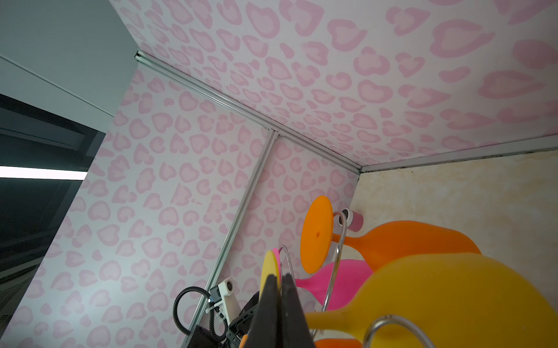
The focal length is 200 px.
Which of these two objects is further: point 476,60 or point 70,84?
point 70,84

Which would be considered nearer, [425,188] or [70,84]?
[425,188]

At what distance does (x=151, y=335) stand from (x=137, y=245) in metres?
0.306

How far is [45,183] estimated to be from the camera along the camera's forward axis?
2330 millimetres

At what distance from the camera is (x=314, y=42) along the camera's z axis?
373 mm

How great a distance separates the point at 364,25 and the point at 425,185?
15.40 inches

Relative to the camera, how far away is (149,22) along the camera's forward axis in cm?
54.3

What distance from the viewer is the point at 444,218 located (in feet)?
1.370

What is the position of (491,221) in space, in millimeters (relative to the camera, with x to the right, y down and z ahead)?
(376, 76, 342)

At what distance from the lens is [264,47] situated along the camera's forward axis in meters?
0.446

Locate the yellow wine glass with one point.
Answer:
(452,286)

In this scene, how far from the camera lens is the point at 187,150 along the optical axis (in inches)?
29.57

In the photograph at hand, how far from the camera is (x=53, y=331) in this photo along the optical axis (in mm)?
650

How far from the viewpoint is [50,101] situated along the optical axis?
5.048ft

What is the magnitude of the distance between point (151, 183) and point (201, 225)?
0.237 m

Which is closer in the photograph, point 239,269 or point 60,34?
point 239,269

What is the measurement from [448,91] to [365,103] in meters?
0.155

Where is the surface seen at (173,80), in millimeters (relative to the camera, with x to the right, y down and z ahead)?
(-399, -340, 746)
